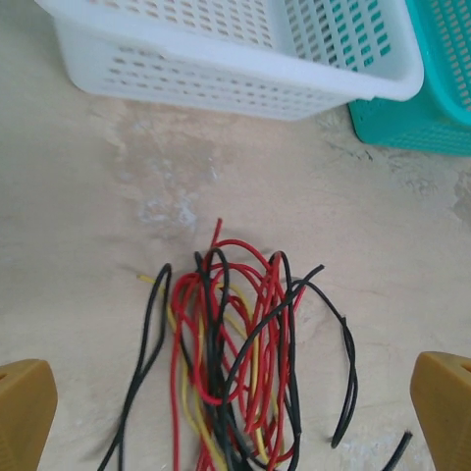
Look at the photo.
(1) Distance and direction, both horizontal and vertical, from the gripper's aim to the white basket at [280, 59] (centimetres)?
Solution: 2.7 centimeters right, 6.6 centimeters up.
(2) Distance and direction, both horizontal and vertical, from the gripper's aim to the teal basket at [464, 112] (centimetres)?
Solution: 17.7 centimeters right, 2.8 centimeters up.
